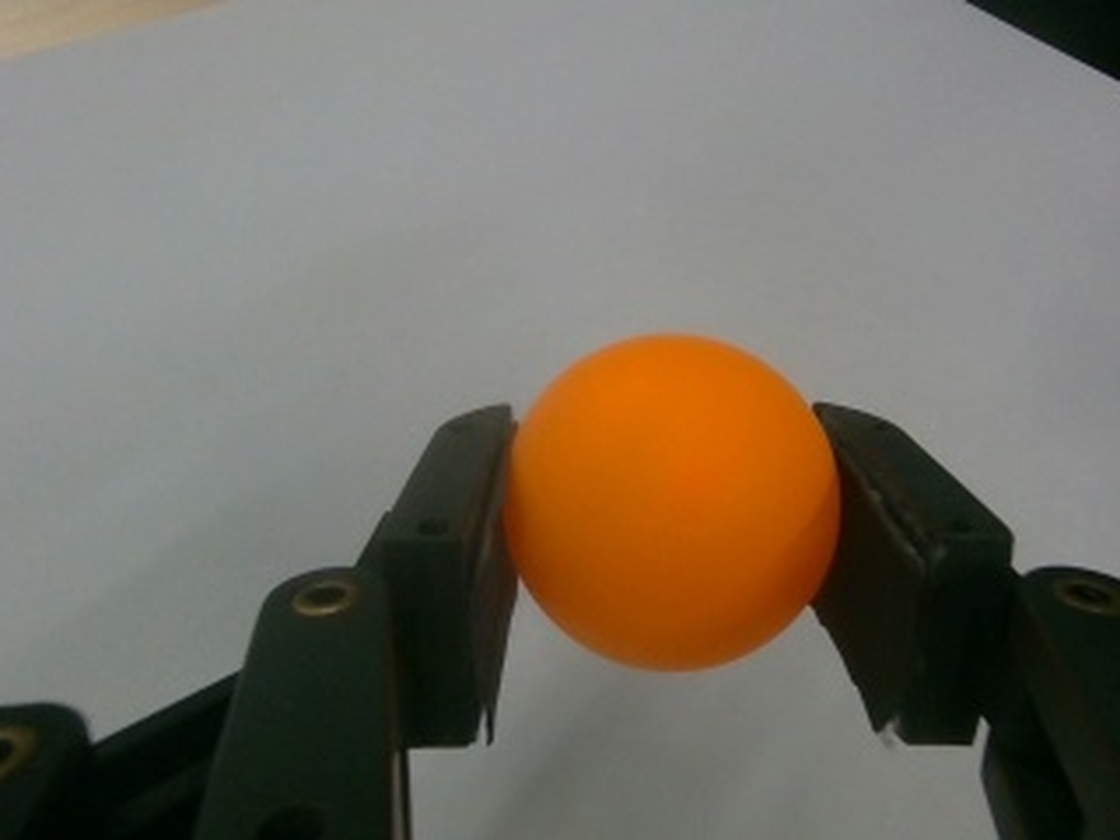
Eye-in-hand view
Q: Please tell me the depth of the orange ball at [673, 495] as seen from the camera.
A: Around 6.7cm.
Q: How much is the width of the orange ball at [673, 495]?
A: Around 3.5cm across.
